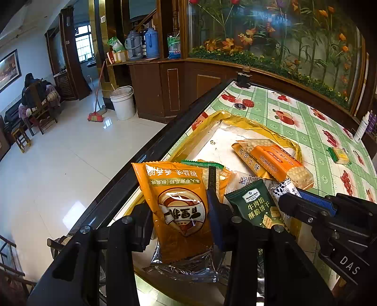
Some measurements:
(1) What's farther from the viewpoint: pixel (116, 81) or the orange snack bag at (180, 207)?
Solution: pixel (116, 81)
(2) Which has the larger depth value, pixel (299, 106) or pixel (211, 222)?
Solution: pixel (299, 106)
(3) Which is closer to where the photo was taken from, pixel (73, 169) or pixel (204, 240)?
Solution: pixel (204, 240)
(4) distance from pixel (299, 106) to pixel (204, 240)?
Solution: 63.6 centimeters
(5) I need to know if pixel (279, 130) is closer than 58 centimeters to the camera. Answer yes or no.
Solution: yes
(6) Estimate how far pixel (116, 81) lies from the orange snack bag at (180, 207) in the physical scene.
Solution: 204.5 centimeters
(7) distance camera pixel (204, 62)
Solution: 111.8 centimeters
